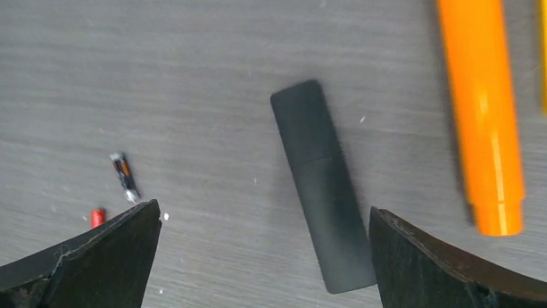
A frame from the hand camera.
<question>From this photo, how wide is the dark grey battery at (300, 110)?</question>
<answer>4cm</answer>
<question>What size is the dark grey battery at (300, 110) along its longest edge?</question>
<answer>15cm</answer>
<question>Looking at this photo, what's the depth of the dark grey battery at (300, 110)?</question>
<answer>28cm</answer>
